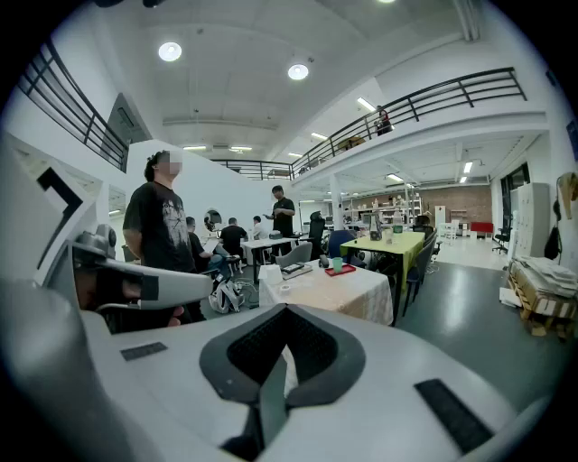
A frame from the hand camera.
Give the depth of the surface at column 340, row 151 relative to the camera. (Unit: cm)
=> 373.1
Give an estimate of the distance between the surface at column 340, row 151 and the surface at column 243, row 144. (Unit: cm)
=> 446.1
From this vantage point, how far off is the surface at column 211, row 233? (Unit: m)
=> 3.004
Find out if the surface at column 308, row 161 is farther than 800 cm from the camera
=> No
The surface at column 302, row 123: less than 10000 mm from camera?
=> Yes
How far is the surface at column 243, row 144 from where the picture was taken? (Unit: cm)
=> 554.6
